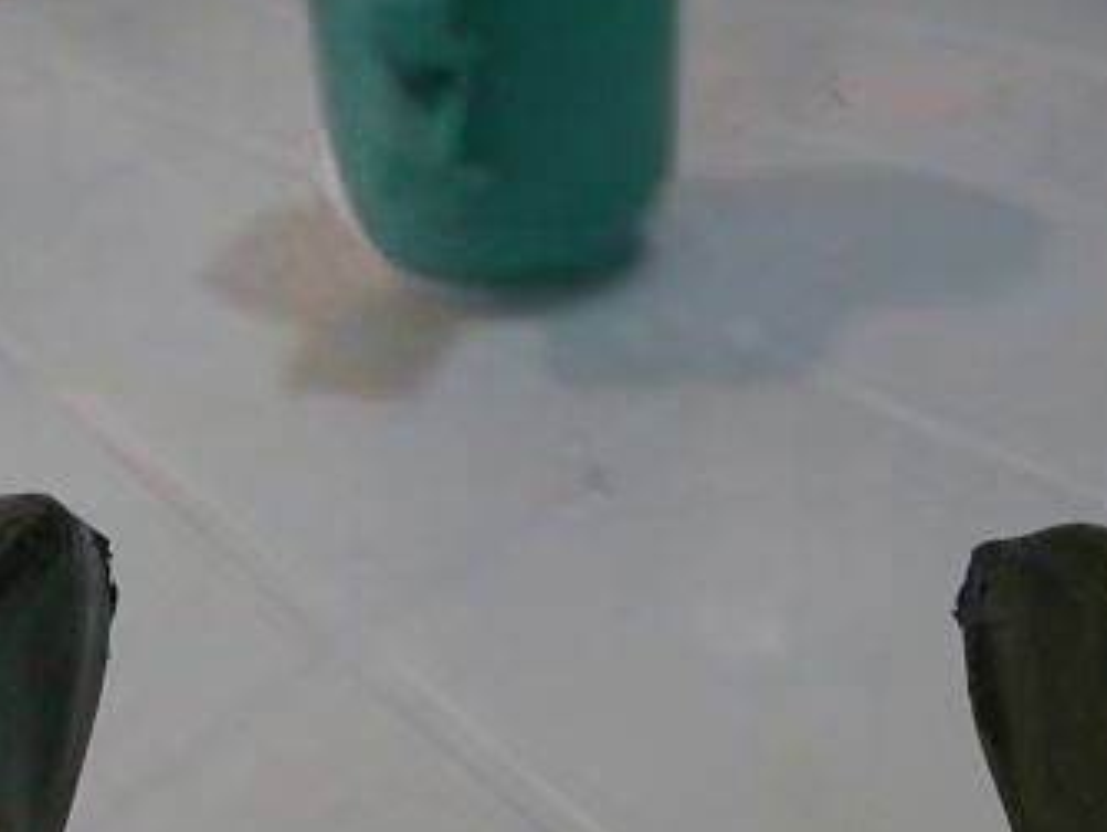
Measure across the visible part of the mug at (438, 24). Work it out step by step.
True size: about 7.3 cm
Endpoints: (309, 24), (677, 24)
Size in the image = 677 - 309 = 368 px
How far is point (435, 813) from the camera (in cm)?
17.1
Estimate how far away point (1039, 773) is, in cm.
9.1
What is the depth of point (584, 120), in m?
0.263
